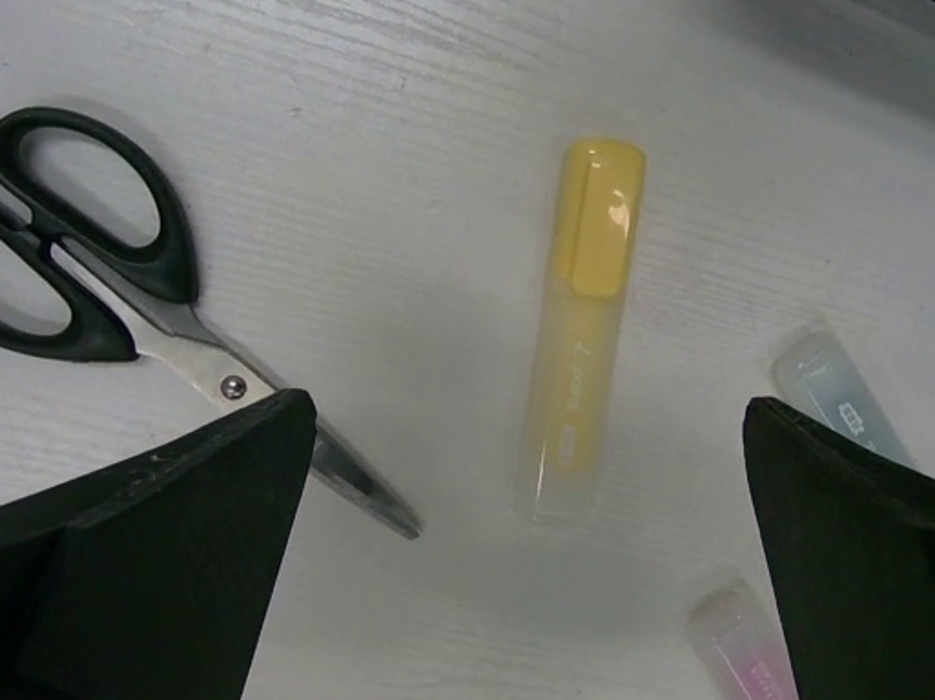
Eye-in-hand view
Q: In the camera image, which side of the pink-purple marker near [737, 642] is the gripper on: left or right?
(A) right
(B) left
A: B
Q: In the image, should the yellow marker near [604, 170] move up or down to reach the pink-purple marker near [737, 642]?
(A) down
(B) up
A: A
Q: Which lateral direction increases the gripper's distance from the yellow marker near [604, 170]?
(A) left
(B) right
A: A
